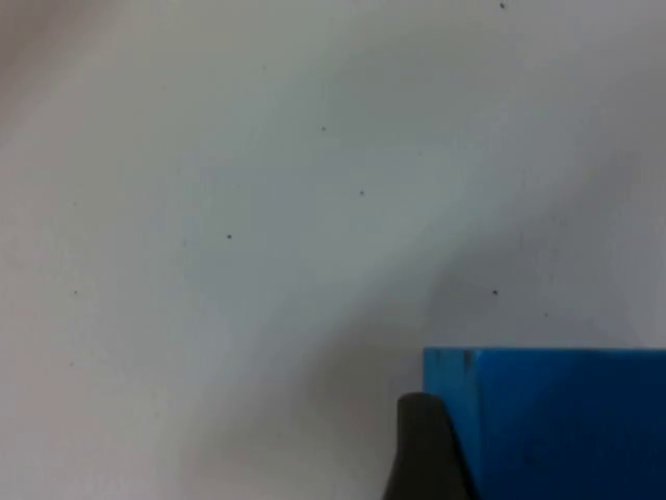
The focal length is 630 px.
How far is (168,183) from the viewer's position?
0.138m

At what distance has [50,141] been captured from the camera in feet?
0.455

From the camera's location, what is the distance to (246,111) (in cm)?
14.0

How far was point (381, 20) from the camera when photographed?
14.3 cm

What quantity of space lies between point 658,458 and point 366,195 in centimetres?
7.7

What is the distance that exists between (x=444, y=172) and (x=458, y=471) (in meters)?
0.073

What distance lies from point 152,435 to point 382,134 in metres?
0.081

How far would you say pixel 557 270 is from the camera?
0.137m

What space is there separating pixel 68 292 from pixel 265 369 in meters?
0.045

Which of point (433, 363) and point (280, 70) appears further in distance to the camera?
point (280, 70)

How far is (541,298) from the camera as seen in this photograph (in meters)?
0.137

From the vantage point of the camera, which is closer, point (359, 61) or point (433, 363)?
point (433, 363)

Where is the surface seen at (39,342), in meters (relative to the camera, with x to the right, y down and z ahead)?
(-0.061, 0.015, 0.133)

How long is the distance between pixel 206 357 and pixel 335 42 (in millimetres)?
75

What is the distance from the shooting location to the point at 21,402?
0.433ft

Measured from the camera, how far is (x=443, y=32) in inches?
5.65

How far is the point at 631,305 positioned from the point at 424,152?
2.17 inches

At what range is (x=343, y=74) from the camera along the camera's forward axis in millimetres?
142

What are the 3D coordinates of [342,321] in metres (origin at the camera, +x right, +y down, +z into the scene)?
(0.002, 0.011, 0.135)

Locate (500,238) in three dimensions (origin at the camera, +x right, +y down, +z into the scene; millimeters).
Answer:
(36, -7, 138)

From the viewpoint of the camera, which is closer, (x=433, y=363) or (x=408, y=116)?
(x=433, y=363)
